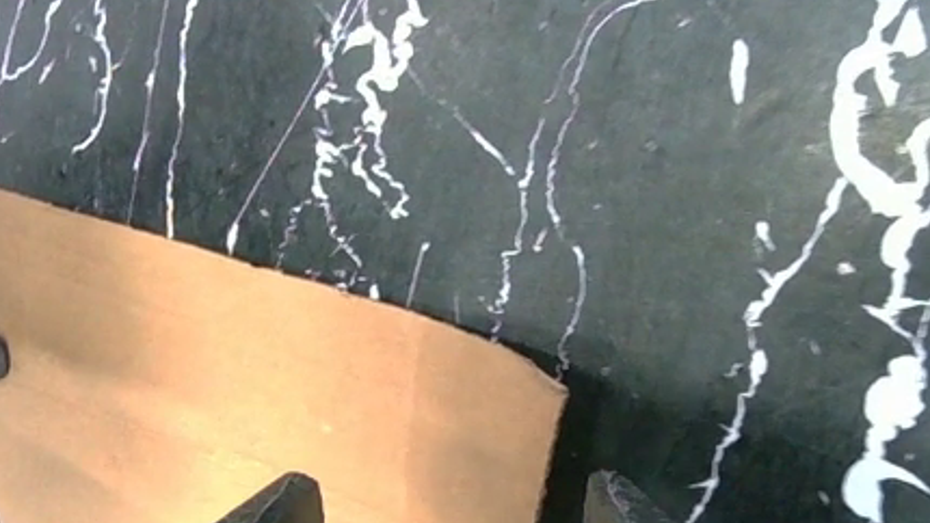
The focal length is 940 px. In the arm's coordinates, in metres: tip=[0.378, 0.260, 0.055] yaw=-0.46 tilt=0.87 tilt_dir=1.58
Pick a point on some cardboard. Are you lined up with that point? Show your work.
Cardboard: at (208, 374)
Where the gripper would land if lowered vertically: (544, 452)
Offset right in the image ≈ -0.087 m
Offset up in the image ≈ 0.011 m
Image right, in the arm's axes = (cos(yaw), sin(yaw)) = (cos(-0.46), sin(-0.46)) = (0.896, -0.444)
Image up, in the arm's axes = (-sin(yaw), cos(yaw)) = (0.444, 0.896)
Move = offset right · image right + offset up · image up = -0.087 · (0.896, -0.444) + 0.011 · (0.444, 0.896) = (-0.073, 0.048) m
Target = tip + move = (0.378, 0.260) + (-0.073, 0.048) = (0.305, 0.308) m
Length of the move = √((-0.073)² + 0.048²) = 0.087 m
Lined up (within 0.02 m)? 0.087 ≥ 0.02, so no
